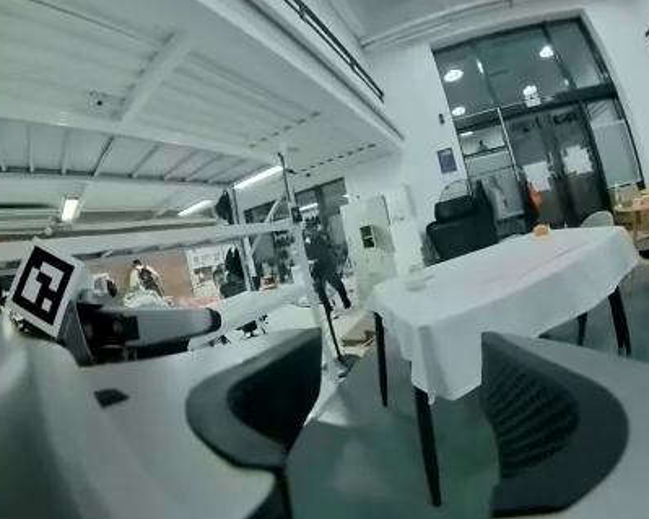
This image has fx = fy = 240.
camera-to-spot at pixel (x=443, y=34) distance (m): 3.3
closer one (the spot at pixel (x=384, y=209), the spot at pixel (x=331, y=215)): spot at pixel (x=384, y=209)
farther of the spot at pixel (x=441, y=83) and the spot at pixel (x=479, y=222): spot at pixel (x=441, y=83)
